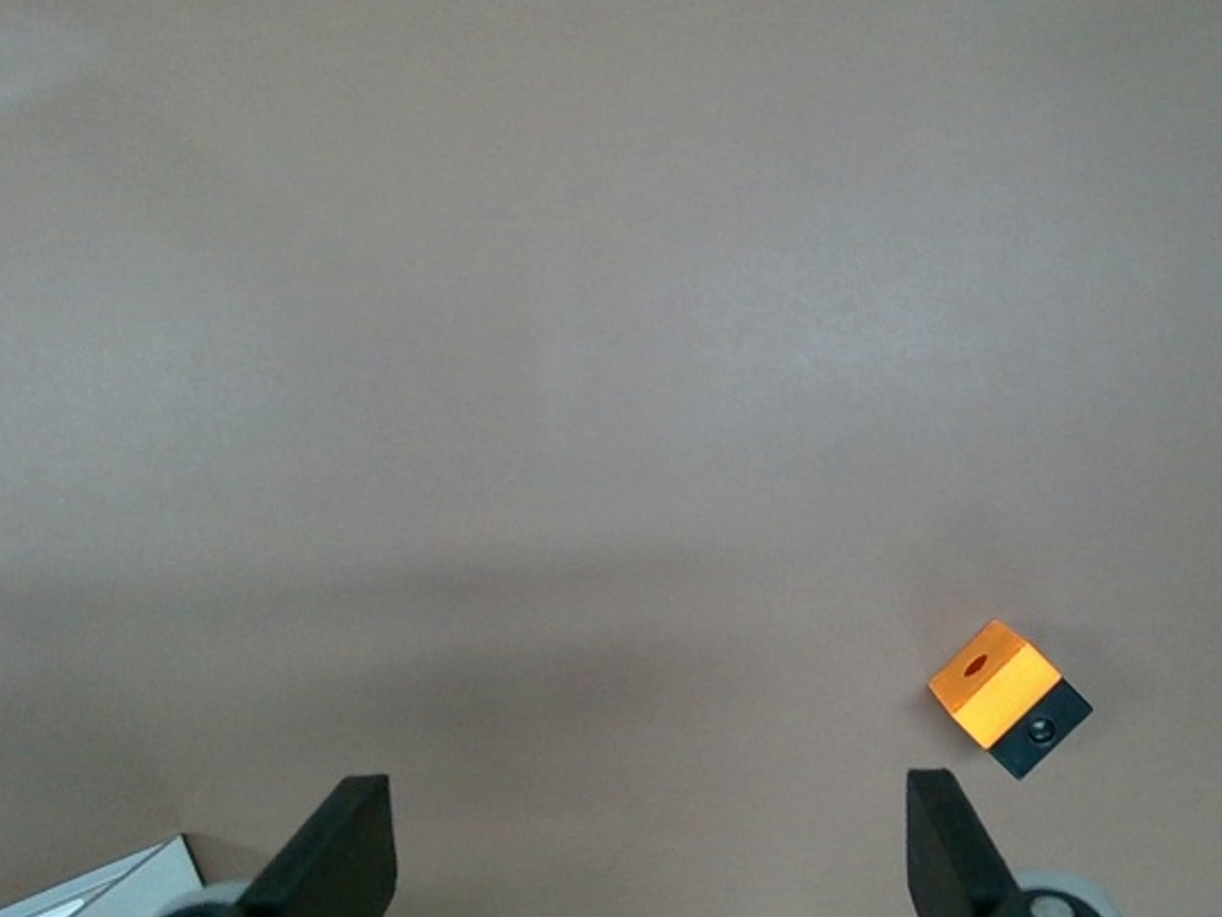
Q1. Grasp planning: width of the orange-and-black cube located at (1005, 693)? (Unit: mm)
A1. 87 mm

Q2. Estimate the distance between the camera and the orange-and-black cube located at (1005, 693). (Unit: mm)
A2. 584 mm

